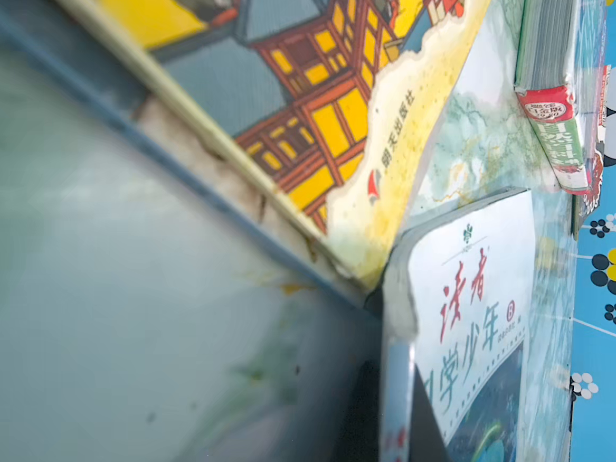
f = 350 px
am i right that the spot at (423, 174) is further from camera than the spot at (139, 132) yes
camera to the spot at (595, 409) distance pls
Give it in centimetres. 61.8
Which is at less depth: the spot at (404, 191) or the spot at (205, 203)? spot at (205, 203)
